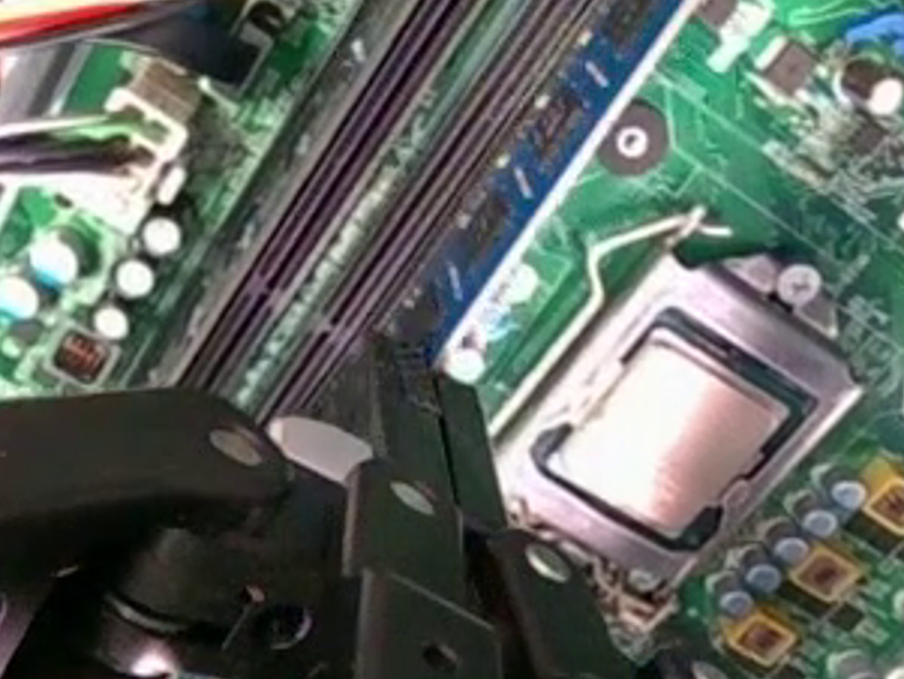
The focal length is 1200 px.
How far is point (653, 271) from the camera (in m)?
0.198
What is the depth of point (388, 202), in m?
0.196
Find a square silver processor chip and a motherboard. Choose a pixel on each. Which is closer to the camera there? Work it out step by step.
Square silver processor chip: at (683, 428), depth ≈ 21.0 cm
Motherboard: at (803, 142), depth ≈ 19.0 cm
Comparison: 19.0 < 21.0
Closer: motherboard
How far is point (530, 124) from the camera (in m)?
0.187
